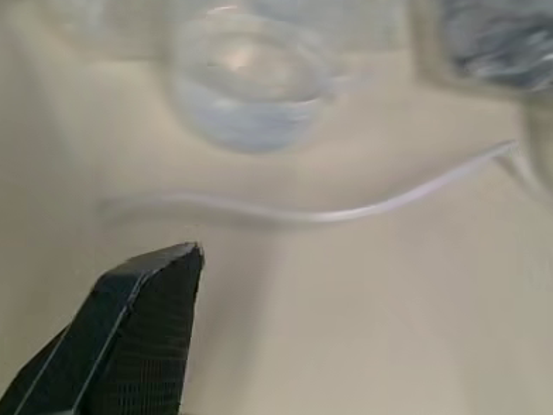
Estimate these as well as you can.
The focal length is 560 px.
Say which is nearer to the lens: the spot at pixel <151, 278> or the spot at pixel <254, 353>.
The closer one is the spot at pixel <151, 278>.
Say which is nearer to the lens: the spot at pixel <278, 167> or the spot at pixel <120, 333>.
The closer one is the spot at pixel <120, 333>.
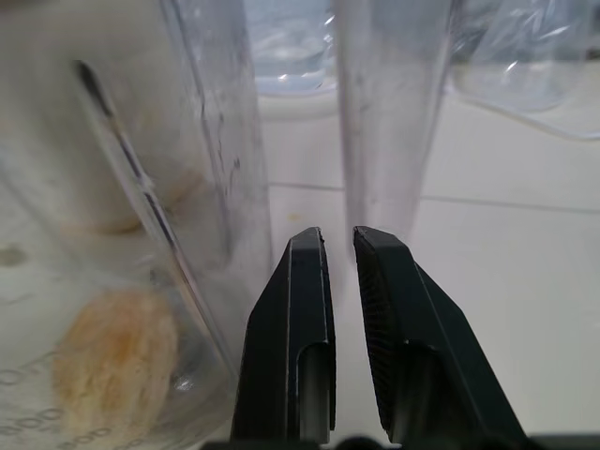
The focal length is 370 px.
Say which is nearer to the lens: the spot at pixel <527, 66> or the spot at pixel <271, 286>.
The closer one is the spot at pixel <271, 286>.
Say which is nearer to the lens: the spot at pixel <297, 282> or the spot at pixel <580, 140>.
The closer one is the spot at pixel <297, 282>.
